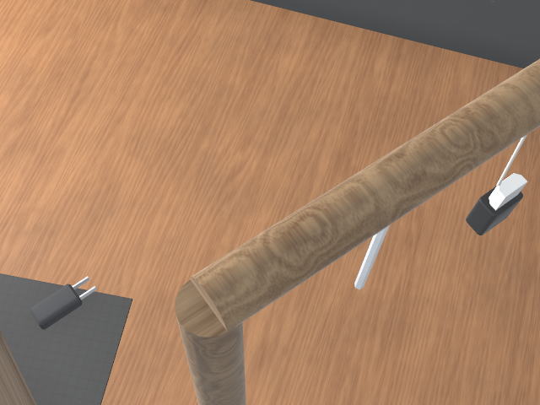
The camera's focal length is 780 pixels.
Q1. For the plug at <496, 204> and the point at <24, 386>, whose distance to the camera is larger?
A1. The point at <24, 386>

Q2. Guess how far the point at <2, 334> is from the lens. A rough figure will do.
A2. 0.72 metres

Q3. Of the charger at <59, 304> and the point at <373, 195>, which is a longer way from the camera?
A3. The charger at <59, 304>

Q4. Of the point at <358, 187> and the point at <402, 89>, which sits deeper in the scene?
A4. The point at <402, 89>

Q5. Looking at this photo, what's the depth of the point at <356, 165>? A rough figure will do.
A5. 0.82 metres

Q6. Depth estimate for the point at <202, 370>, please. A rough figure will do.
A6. 0.31 metres

